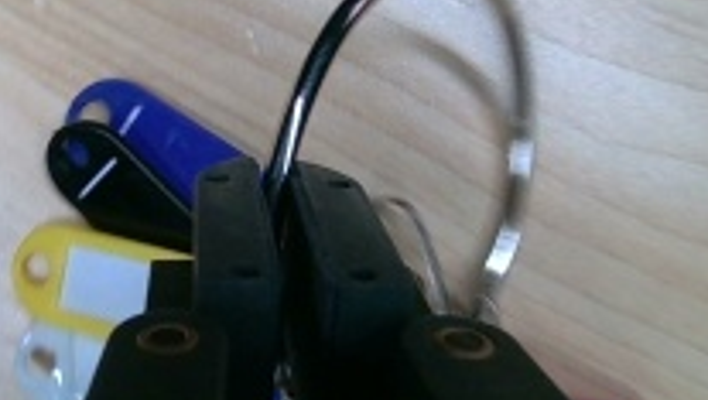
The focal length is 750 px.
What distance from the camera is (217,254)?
0.08m

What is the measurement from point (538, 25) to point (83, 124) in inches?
4.00

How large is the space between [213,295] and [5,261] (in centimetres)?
9.7

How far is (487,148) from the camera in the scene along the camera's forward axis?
17.5 centimetres

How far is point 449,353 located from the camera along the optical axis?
0.245 ft

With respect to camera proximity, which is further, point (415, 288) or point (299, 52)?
point (299, 52)

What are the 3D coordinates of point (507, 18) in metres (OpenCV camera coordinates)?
(0.033, -0.040, 0.173)

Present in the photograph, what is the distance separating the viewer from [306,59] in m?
0.16

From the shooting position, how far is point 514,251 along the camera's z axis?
0.18 metres

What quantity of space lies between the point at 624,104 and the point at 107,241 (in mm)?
119

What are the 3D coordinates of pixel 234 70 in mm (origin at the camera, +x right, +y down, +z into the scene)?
(-26, -28, 160)

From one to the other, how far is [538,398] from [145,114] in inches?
4.12

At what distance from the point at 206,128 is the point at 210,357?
9.7cm

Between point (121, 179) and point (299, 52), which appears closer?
point (121, 179)

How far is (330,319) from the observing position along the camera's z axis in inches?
3.14

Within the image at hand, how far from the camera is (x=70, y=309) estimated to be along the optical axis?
132 mm

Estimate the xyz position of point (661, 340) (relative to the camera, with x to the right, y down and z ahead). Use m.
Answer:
(0.070, 0.033, 0.190)

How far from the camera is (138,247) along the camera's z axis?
0.14 m

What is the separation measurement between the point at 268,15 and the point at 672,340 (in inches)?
4.75

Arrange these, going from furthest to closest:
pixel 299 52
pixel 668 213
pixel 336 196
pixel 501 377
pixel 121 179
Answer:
pixel 668 213 → pixel 299 52 → pixel 121 179 → pixel 336 196 → pixel 501 377

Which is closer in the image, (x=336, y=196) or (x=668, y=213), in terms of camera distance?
(x=336, y=196)

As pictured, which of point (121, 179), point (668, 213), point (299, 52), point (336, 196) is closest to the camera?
point (336, 196)

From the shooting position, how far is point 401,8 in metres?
0.17
